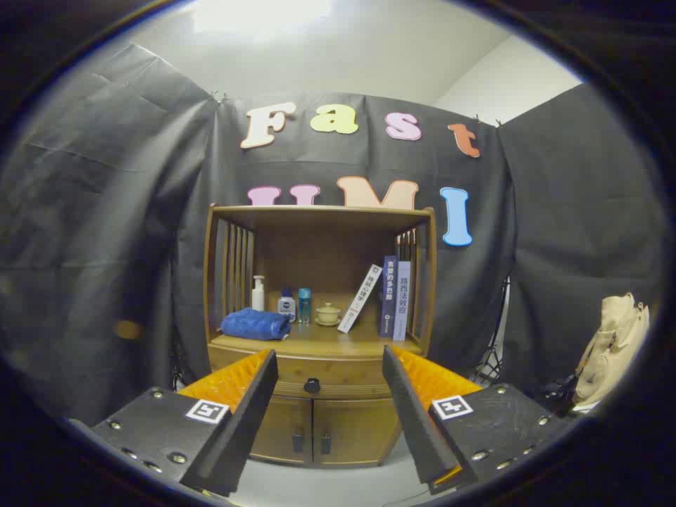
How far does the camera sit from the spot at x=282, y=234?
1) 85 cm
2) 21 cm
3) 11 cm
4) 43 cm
1

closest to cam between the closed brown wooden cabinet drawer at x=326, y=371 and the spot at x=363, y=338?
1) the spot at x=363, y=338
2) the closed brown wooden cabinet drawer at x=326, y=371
2

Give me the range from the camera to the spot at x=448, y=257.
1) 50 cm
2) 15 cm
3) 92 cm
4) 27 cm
3

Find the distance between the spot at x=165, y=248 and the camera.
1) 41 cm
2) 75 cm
2

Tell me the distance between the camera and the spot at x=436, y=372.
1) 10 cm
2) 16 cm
1

